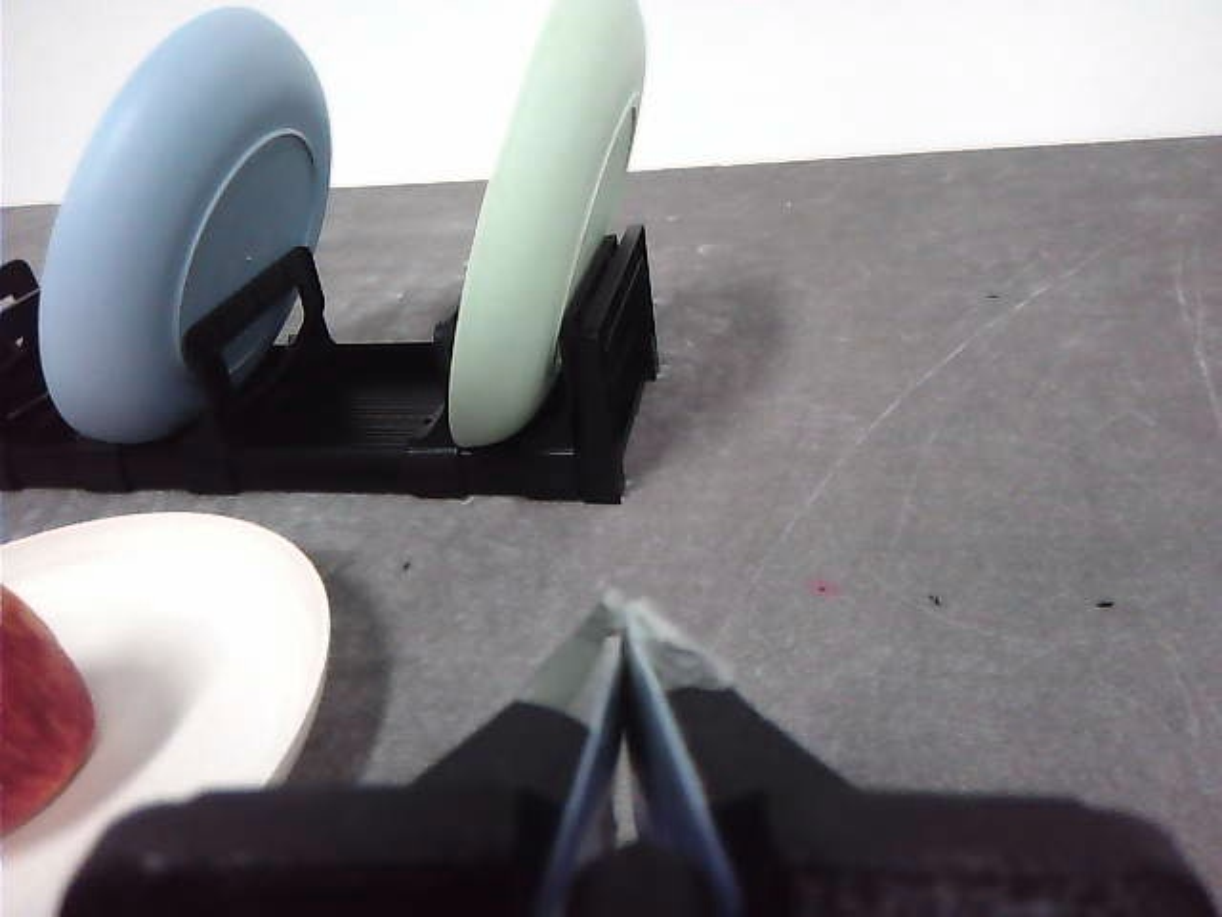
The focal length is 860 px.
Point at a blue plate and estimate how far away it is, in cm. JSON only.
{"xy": [182, 213], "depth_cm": 31.6}
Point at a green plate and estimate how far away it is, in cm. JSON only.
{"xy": [545, 218], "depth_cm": 27.2}
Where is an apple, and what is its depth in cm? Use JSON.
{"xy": [39, 709], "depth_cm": 23.9}
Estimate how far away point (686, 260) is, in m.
0.564
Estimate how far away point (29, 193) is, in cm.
85.2
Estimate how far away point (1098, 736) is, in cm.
24.3
